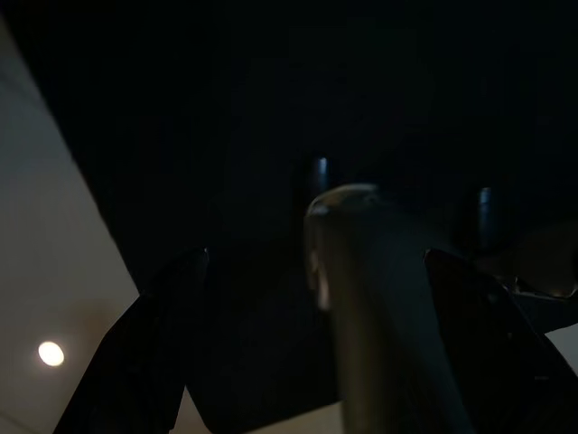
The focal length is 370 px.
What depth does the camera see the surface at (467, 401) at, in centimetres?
Roughly 8.2 cm.
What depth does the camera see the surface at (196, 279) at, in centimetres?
Roughly 9.6 cm.
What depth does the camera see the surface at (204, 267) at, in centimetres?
Roughly 10.5 cm.
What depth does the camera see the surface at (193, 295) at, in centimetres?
Roughly 9.2 cm.
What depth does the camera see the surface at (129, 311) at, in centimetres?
Roughly 7.6 cm.
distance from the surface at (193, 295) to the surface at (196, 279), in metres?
Somewhere around 0.005 m.
